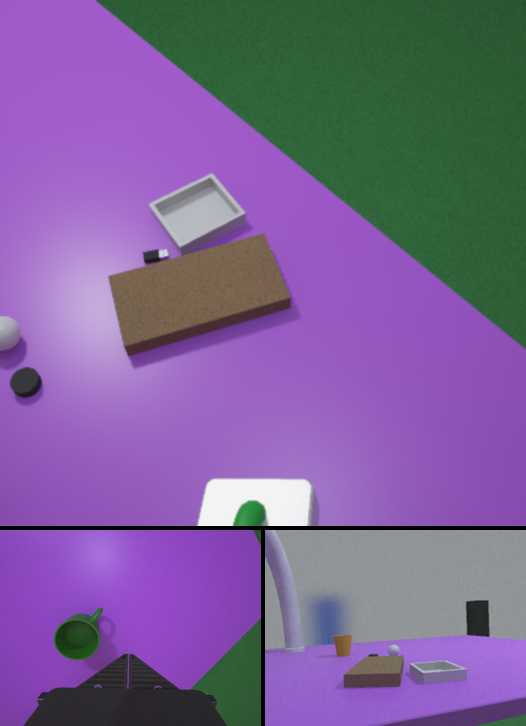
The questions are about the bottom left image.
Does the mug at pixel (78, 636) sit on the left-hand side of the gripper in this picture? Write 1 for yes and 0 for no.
1
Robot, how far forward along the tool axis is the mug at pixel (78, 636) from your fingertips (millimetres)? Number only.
201
